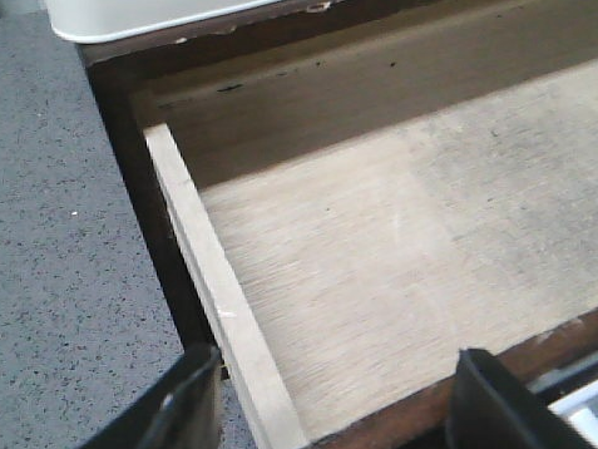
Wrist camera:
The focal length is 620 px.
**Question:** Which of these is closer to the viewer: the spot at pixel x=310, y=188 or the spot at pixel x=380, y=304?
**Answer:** the spot at pixel x=380, y=304

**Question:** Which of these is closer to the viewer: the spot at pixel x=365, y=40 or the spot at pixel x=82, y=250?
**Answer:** the spot at pixel x=365, y=40

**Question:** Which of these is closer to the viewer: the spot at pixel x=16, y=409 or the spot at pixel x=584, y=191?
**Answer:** the spot at pixel x=584, y=191

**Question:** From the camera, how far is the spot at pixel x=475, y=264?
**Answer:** approx. 25.3 cm

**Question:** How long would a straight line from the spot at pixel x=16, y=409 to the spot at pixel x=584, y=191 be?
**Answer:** approx. 31.7 cm

